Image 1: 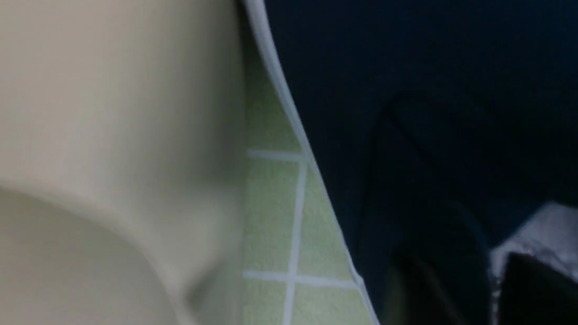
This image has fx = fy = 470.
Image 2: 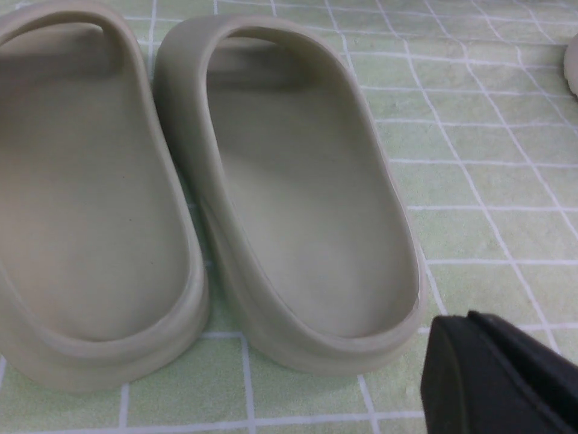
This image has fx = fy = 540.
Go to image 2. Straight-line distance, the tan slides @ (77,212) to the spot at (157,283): 6 centimetres.
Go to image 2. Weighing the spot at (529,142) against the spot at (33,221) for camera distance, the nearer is the spot at (33,221).
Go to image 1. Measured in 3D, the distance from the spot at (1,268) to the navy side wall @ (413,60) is 13 centimetres.
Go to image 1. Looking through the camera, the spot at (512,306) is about 11 centimetres away.
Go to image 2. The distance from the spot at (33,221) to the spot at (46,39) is 12 centimetres.
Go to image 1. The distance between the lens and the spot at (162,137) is 9 centimetres.
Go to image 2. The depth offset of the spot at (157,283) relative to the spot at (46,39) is -8 centimetres.
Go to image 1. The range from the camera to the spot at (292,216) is 15 centimetres.
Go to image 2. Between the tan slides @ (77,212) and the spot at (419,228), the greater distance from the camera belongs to the spot at (419,228).
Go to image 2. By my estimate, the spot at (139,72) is 26 centimetres from the camera.
